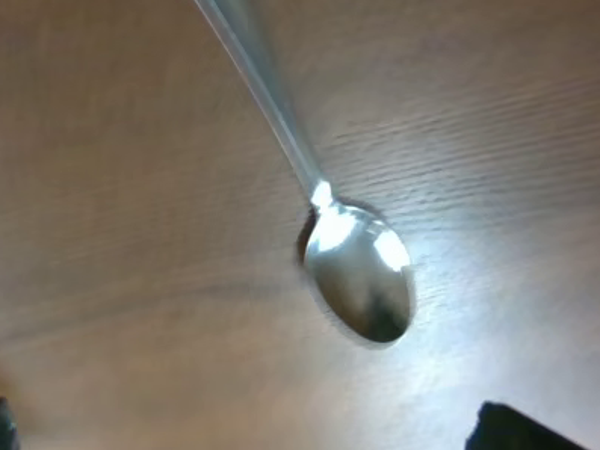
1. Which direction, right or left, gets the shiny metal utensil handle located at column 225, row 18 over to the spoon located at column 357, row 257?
right
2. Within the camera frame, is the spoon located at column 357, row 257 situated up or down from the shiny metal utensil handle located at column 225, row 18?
down
